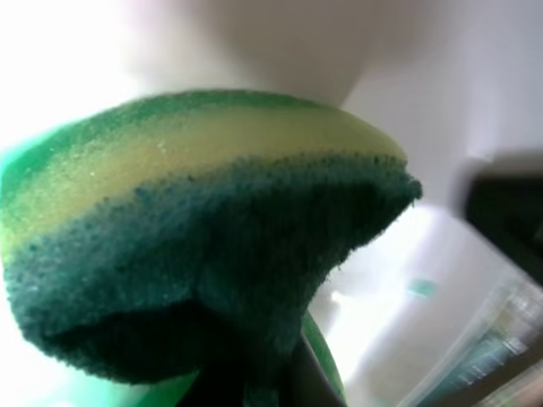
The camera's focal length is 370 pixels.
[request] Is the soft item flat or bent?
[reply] Bent
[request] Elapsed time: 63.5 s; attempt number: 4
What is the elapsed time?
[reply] 63.5 s
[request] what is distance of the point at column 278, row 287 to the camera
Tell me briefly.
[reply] Looks like 7.3 cm.
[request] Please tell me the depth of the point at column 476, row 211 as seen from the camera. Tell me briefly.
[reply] Close to 10.9 cm.
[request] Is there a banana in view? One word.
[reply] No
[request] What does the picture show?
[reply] A close-up of a squeezed green and yellow sponge-like item above a blurry white surface, with a dark object at the right edge.
